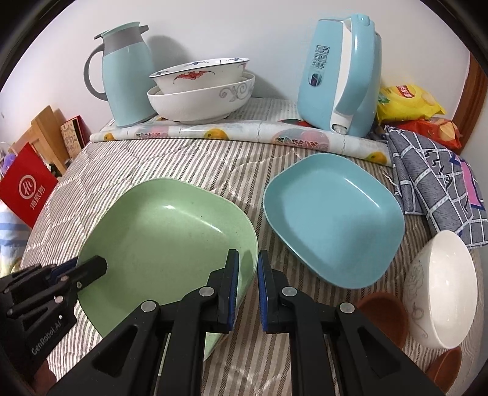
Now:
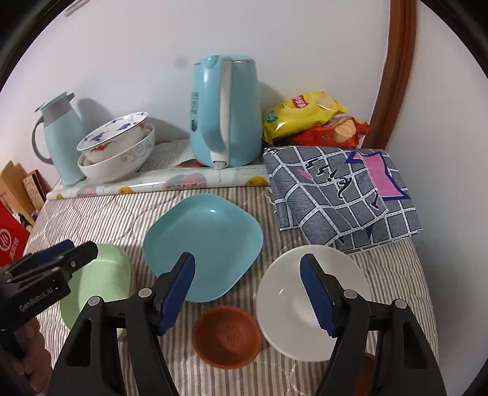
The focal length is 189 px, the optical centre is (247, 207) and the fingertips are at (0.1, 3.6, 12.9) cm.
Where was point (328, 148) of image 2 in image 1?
[436, 143]
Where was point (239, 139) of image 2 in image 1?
[363, 109]
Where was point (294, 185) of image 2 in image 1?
[426, 169]
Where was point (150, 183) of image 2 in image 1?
[254, 130]
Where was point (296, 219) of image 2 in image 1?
[426, 203]
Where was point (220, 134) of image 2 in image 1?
[364, 94]
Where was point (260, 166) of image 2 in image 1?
[379, 142]
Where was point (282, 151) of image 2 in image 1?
[405, 133]
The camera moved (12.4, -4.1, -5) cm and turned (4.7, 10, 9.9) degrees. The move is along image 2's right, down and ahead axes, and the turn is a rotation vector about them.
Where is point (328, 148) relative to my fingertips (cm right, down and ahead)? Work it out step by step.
Match in image 1: (436, 143)
Lens distortion: too large to triangulate
Depth by eye ≈ 28.6 cm
Right of the camera ≈ 13.6 cm
Down from the camera ≈ -10.0 cm
Offset = (right, down, depth) − fingertips = (13.6, -10.0, 28.6) − (0.1, 3.6, 12.9) = (13.5, -13.6, 15.7) cm
Is that point where the fingertips would close? no
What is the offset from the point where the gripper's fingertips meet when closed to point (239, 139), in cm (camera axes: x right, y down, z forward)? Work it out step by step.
Match in image 1: (363, 109)
Lens distortion: too large to triangulate
Depth by eye ≈ 31.0 cm
Right of the camera ≈ -1.4 cm
Down from the camera ≈ -11.7 cm
Offset = (right, down, depth) − fingertips = (-1.4, -11.7, 31.0) − (0.1, 3.6, 12.9) = (-1.5, -15.3, 18.1) cm
Is that point where the fingertips would close? no
